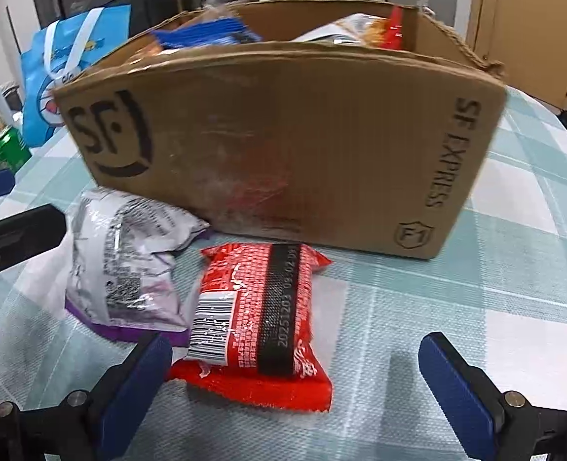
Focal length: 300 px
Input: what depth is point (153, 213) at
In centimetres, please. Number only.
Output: 16.5
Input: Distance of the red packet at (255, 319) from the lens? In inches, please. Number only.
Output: 5.0
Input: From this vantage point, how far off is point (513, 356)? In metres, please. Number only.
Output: 0.127
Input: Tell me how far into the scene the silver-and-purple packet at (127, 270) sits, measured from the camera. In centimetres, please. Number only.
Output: 14.1
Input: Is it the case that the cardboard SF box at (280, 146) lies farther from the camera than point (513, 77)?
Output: No.
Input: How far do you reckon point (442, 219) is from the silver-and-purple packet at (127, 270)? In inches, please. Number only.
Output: 6.6
